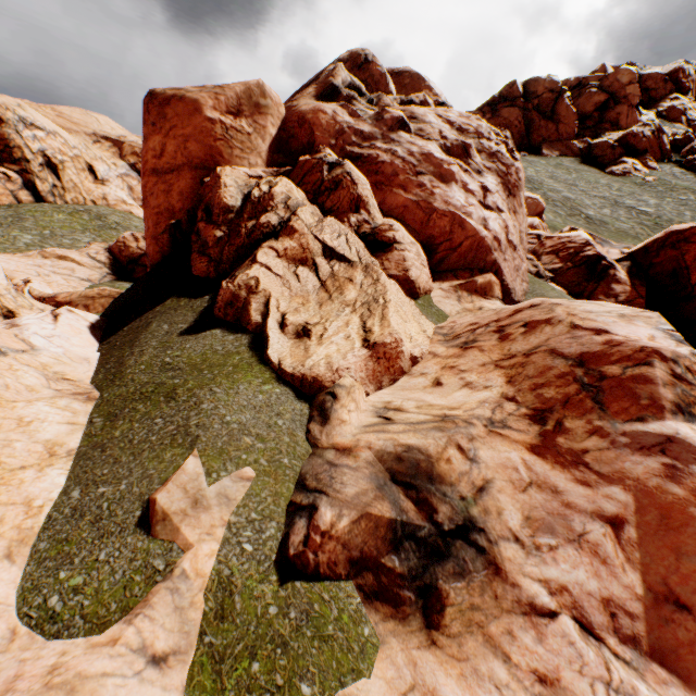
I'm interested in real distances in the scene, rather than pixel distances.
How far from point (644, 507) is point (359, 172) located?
925 centimetres

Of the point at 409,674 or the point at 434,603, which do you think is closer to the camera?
the point at 409,674

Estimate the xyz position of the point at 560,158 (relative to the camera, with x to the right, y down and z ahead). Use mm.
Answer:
(31177, -27828, 51031)

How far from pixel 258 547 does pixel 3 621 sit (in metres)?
1.87

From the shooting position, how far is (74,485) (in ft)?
11.8

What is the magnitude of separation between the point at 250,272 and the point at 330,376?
2.68m

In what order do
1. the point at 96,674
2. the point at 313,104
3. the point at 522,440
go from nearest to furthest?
the point at 96,674 < the point at 522,440 < the point at 313,104

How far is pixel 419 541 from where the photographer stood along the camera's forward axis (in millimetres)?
3629

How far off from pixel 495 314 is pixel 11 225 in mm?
49700

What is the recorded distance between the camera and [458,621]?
3.17 metres

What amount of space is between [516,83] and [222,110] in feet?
208

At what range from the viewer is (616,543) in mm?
3354

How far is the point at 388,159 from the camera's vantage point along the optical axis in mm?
10219

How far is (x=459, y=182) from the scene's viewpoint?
10.3 m

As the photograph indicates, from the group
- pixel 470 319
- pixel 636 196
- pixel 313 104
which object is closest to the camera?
pixel 470 319

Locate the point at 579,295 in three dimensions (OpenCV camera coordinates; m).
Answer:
(8.73, -1.99, 13.15)

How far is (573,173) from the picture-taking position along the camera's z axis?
151ft

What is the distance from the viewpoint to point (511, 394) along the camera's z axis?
16.4ft

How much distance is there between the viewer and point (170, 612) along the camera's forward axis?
265 centimetres

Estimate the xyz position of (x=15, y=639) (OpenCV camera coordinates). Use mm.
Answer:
(-2409, 2117, 2523)

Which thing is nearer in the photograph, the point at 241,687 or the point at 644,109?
the point at 241,687

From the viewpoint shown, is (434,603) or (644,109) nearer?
(434,603)

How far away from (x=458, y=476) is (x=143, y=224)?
63.7m
